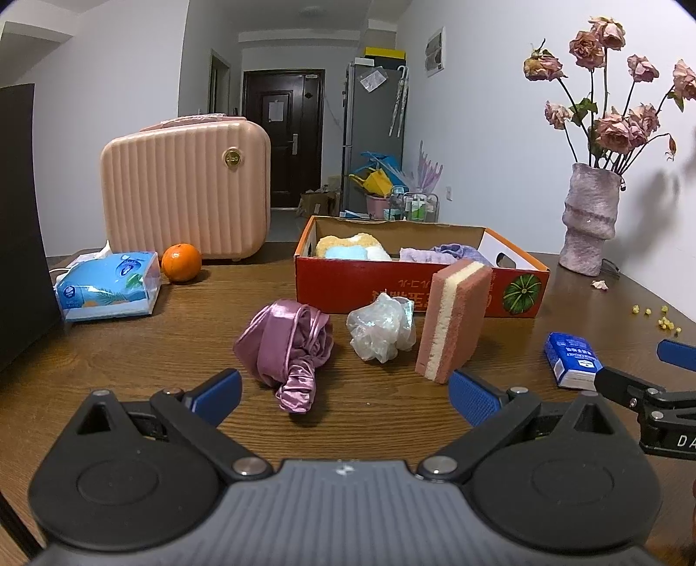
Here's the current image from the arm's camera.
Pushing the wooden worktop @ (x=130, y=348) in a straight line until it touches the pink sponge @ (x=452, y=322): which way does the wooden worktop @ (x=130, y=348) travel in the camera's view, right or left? Right.
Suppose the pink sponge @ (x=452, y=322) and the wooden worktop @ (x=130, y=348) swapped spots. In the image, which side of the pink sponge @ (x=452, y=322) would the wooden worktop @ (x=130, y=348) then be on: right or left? Right.
